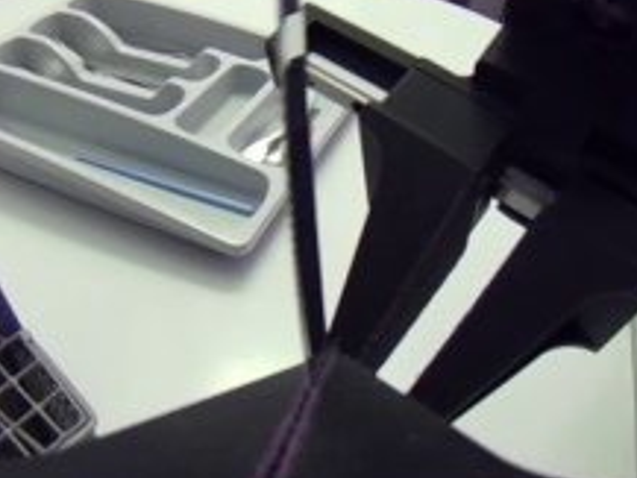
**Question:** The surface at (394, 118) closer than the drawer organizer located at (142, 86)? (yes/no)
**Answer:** Yes.

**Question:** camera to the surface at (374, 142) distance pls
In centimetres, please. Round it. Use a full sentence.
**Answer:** The distance between the lens and the surface at (374, 142) is 15 cm.

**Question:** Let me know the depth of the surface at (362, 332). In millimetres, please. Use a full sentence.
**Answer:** The surface at (362, 332) has a depth from the camera of 141 mm.

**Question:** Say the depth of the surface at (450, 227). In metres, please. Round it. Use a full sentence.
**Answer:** The distance from the camera to the surface at (450, 227) is 0.14 m.

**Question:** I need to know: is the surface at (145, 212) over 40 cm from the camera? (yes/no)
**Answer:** Yes.

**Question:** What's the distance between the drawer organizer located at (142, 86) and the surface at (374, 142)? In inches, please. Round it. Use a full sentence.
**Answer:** The segment joining the drawer organizer located at (142, 86) and the surface at (374, 142) has a length of 22 in.

